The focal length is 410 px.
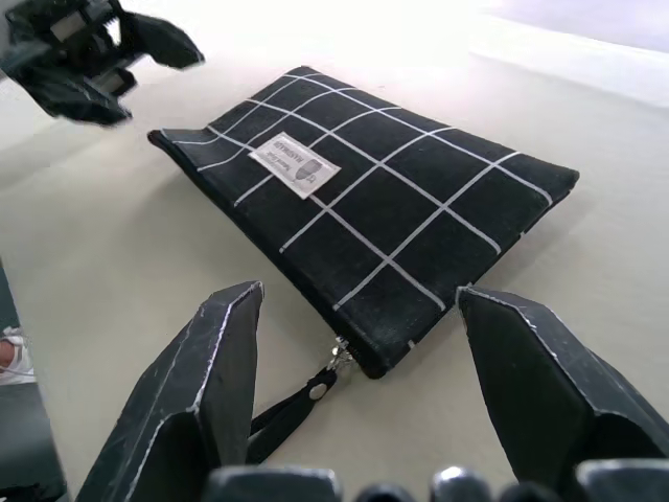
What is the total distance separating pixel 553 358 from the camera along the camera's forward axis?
65 mm

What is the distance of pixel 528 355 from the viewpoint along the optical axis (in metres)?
0.07

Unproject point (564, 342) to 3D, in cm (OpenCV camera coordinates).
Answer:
(3.9, 1.5, 6.8)

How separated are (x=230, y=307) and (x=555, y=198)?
6.29 inches

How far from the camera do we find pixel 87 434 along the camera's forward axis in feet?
0.58

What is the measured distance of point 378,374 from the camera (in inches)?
6.21

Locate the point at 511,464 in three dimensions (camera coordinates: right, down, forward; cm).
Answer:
(3.3, 3.9, 7.4)

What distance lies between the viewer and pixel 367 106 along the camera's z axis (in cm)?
25.9

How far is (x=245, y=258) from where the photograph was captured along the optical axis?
21.8 cm

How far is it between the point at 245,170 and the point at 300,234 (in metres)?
0.07

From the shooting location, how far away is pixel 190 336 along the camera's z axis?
0.07 m

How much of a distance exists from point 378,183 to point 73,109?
17.0 centimetres

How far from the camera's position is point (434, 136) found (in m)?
0.22

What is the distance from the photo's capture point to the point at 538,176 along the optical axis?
0.19 metres

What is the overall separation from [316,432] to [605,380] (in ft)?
0.37

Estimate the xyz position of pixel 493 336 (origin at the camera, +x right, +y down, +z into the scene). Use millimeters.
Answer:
(34, 17, 84)

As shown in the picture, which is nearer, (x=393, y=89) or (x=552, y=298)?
(x=552, y=298)

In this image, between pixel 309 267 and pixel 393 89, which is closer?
pixel 309 267

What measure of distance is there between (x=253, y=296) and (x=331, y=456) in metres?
0.09

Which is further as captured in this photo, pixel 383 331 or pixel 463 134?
pixel 463 134
